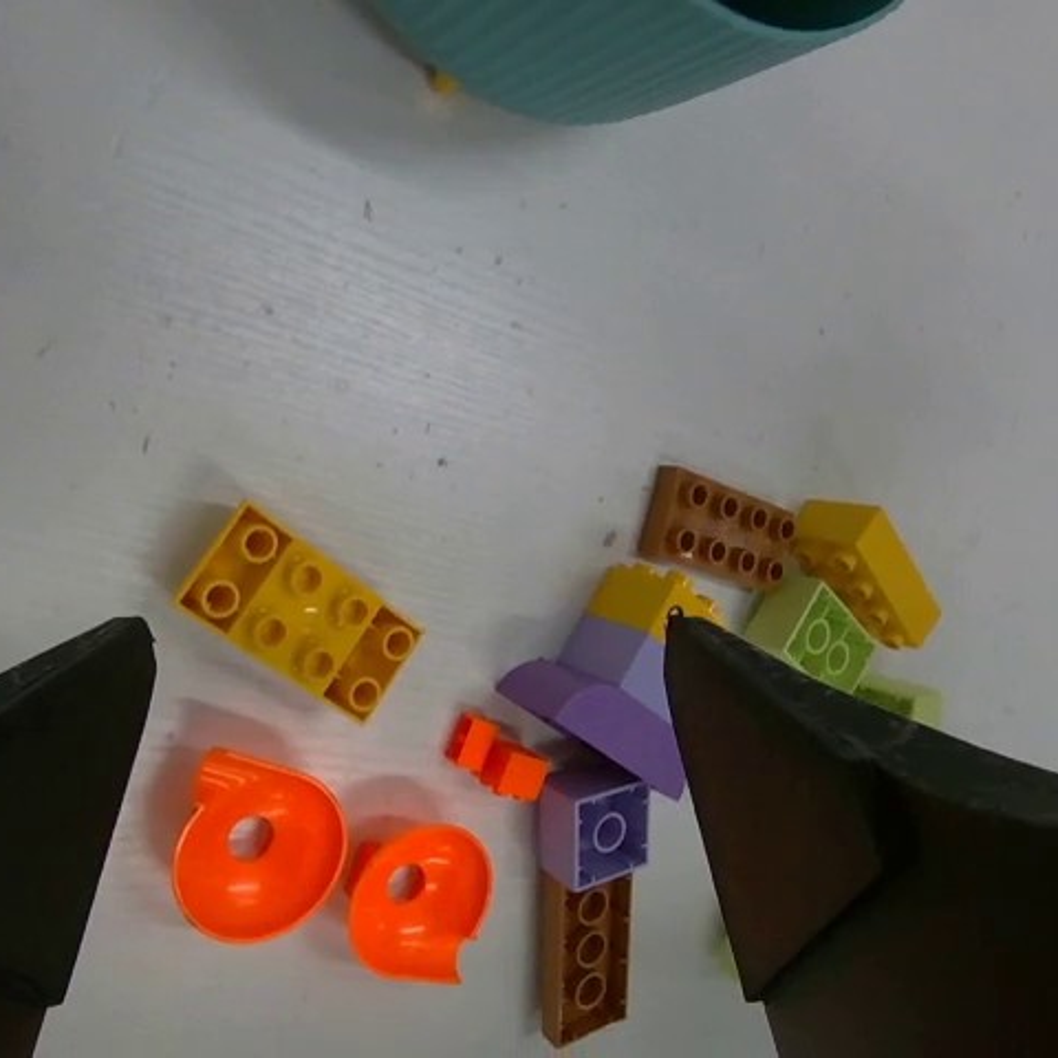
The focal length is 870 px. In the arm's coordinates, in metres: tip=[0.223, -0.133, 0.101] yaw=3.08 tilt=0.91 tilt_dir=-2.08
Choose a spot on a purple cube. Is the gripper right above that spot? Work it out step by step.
Purple cube: pixel (594, 827)
Spot straight below the gripper: (262, 581)
Gap right in the image ≈ 0.107 m
Gap up in the image ≈ -0.088 m
Image right, in the arm's axes = (cos(yaw), sin(yaw)) = (cos(3.08), sin(3.08)) = (-0.998, 0.062)
Image up, in the arm's axes = (-sin(yaw), cos(yaw)) = (-0.062, -0.998)
Move = gap right × image right + gap up × image up = 0.107 × (-0.998, 0.062) + (-0.088) × (-0.062, -0.998) = (-0.101, 0.094) m
New position = tip + move = (0.223, -0.133) + (-0.101, 0.094) = (0.122, -0.039) m
Distance to move = √((-0.101)² + 0.094²) = 0.138 m
Lined up (within 0.02 m)? 0.138 ≥ 0.02, so no
